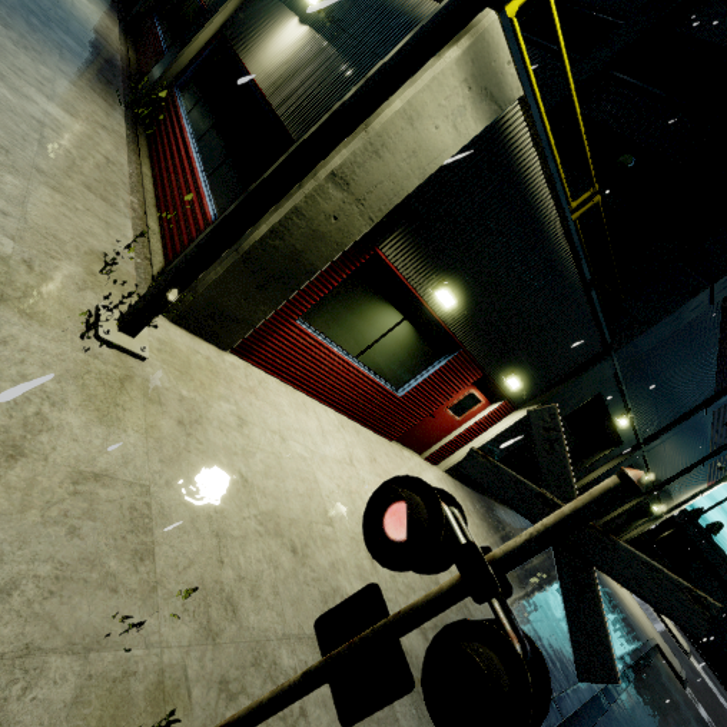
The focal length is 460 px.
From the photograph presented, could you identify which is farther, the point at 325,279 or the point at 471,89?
the point at 325,279

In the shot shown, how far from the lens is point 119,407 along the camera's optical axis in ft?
13.5

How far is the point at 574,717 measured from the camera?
852 centimetres

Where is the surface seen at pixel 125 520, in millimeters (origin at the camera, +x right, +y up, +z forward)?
(-1746, -1158, 3432)

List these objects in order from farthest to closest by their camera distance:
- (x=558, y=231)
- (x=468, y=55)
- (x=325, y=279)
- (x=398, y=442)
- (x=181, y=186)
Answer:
(x=398, y=442) → (x=181, y=186) → (x=558, y=231) → (x=325, y=279) → (x=468, y=55)

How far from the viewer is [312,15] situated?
25.3 ft

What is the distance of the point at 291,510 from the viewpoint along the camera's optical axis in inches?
204

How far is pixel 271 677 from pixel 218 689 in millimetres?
522

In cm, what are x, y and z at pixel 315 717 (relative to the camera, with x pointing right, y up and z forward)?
(-37, -282, 361)

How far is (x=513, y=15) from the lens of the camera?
5.41 m

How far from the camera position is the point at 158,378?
4.82 meters

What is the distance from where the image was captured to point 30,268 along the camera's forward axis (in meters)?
4.39

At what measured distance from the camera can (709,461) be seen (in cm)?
2164

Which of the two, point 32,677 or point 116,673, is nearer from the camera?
point 32,677

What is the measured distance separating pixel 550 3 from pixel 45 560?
7.39 meters

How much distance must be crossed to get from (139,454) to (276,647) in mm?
1972

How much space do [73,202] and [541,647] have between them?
35.9ft

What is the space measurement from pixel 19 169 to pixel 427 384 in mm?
6759

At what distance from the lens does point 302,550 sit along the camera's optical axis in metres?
4.87

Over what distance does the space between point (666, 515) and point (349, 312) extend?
30.2 meters

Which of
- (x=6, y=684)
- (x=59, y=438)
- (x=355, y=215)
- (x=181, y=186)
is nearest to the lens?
(x=6, y=684)

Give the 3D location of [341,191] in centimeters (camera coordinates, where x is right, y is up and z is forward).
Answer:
(-24, 197, 529)

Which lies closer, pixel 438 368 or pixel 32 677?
pixel 32 677
